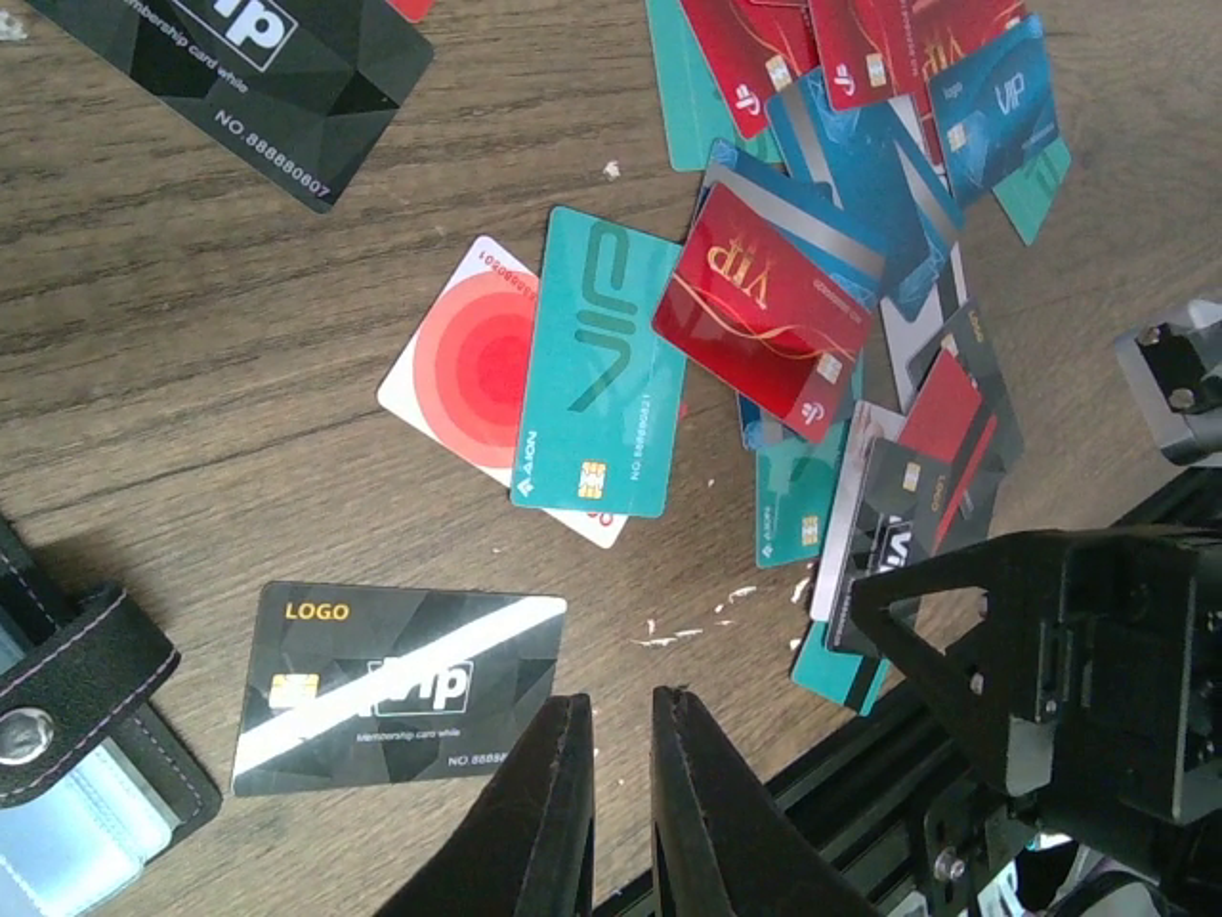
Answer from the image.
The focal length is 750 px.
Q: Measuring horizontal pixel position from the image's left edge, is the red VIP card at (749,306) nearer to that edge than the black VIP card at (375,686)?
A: No
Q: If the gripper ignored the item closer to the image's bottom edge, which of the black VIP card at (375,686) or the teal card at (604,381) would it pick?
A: The teal card
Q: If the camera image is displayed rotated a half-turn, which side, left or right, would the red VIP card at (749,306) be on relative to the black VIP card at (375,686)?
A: Left
